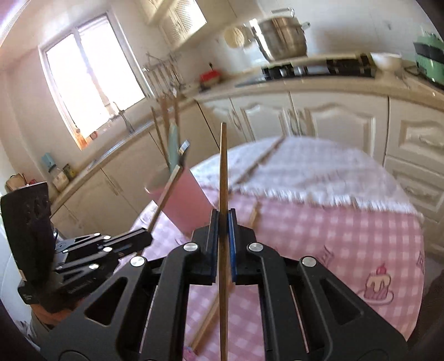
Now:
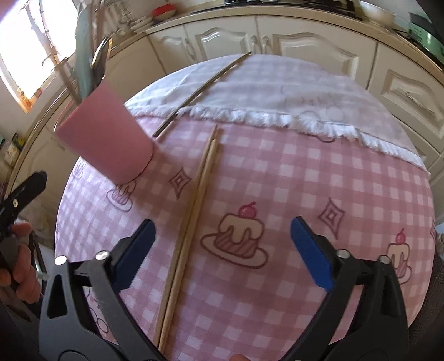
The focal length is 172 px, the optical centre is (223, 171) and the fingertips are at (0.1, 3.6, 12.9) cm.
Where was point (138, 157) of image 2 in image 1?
[204, 217]
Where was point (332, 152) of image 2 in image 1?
[331, 215]
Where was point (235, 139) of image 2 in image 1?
[269, 210]
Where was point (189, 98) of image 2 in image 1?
[240, 178]
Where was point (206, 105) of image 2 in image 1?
[251, 185]
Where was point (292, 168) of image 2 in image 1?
[303, 228]
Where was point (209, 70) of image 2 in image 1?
[254, 153]
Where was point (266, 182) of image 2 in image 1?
[285, 237]
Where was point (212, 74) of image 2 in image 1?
[256, 158]
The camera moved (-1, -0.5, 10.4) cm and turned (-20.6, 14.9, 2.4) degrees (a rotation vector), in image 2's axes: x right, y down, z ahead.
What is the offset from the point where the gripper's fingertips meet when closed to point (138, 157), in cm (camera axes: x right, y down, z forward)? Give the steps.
In image 1: (204, 217)
Lens distortion: too large to triangulate
Depth by eye ≈ 17.7 cm
Right of the camera ≈ -9.7 cm
Down from the camera ≈ -1.5 cm
From the fingertips = (right, down, depth) − fingertips = (-9.7, -1.5, 17.7) − (0.1, 3.6, 12.9) = (-9.8, -5.1, 4.8) cm
Would closing now pinch that exact spot? no
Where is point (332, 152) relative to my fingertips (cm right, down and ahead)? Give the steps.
In image 1: (331, 215)
Lens distortion: too large to triangulate
Depth by eye ≈ 14.4 cm
Right of the camera ≈ 10.7 cm
Down from the camera ≈ -1.8 cm
From the fingertips = (right, down, depth) − fingertips = (10.7, -1.8, 14.4) − (0.1, 3.6, 12.9) = (10.6, -5.4, 1.5) cm
Would closing now pinch that exact spot? no
